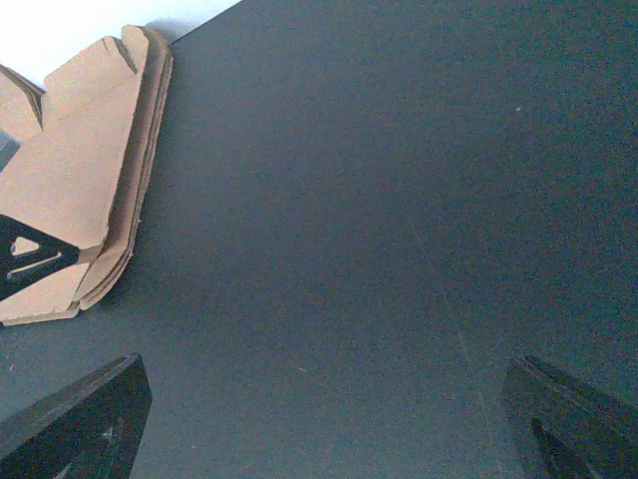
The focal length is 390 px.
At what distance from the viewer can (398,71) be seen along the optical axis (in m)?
0.29

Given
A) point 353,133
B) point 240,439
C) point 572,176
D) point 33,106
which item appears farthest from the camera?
point 33,106

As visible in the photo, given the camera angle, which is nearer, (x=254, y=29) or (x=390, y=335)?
(x=390, y=335)

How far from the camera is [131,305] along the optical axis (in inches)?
14.02

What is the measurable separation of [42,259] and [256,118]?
0.758 feet

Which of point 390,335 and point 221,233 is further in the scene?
point 221,233

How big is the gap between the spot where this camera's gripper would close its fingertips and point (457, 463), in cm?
13.2

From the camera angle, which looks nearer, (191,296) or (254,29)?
(191,296)

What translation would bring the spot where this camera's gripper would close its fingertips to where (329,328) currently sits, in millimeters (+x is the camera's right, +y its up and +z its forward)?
(6, -22, 148)

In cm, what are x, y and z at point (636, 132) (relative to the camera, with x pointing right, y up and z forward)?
(16.3, 5.5, 19.5)

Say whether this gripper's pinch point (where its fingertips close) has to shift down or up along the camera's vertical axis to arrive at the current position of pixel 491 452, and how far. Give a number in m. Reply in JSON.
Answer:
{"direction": "down", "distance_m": 0.065}

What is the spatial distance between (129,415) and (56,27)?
635mm

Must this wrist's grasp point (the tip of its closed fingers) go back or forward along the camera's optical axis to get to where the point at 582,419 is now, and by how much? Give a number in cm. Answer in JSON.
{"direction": "back", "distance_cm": 2.9}

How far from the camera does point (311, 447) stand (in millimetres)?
223

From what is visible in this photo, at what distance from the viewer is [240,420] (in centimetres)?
25.4

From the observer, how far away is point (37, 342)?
41.5 cm

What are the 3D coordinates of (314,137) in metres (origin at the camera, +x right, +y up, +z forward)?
(0.000, 0.082, 0.311)

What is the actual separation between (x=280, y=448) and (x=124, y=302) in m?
0.21

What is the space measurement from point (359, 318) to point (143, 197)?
28.0 centimetres

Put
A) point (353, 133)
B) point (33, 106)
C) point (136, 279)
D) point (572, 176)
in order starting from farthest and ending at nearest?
point (33, 106)
point (136, 279)
point (353, 133)
point (572, 176)

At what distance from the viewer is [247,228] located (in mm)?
313

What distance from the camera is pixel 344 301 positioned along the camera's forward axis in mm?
245

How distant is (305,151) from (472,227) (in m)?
0.15

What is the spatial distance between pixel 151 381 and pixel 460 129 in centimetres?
29.5

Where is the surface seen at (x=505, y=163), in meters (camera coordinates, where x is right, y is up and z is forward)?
(0.110, 0.045, 0.224)

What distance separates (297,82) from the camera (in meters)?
0.35

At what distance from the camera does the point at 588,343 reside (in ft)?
0.57
